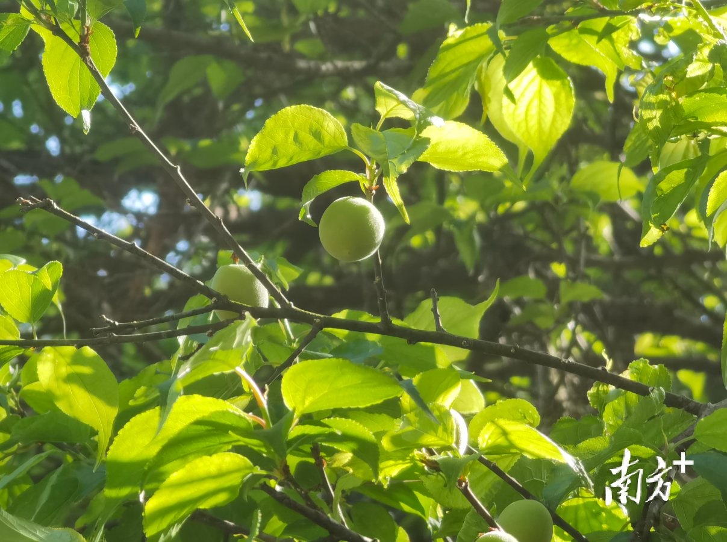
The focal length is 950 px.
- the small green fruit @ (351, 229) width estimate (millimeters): 33
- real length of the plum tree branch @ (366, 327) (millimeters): 354
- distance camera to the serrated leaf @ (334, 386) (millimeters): 414
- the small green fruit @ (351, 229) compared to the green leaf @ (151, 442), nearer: green leaf
